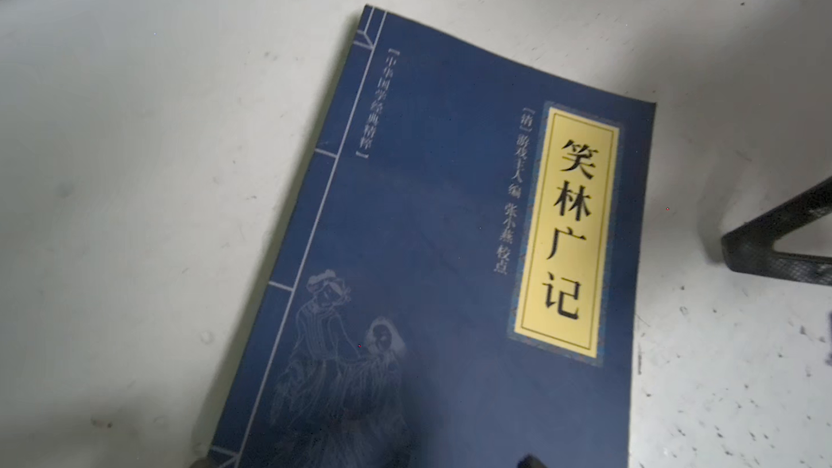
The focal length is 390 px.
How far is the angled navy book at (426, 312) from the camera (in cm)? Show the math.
Physical size ≈ 12.9 cm
Opposite edges: (276, 261), (630, 383)
Size in the image = √((630 - 276)² + (383 - 261)²) = 374 px
Depth = focal length · physical size / size in the image = 390 · 12.9 / 374 = 13.5 cm
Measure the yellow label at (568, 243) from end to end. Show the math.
Physical size ≈ 9.0 cm
Opposite edges: (554, 345), (587, 119)
Size in the image = √((587 - 554)² + (345 - 119)²) = 228 px
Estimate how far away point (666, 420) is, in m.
0.150
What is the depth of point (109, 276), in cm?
12.9
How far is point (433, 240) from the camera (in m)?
0.140
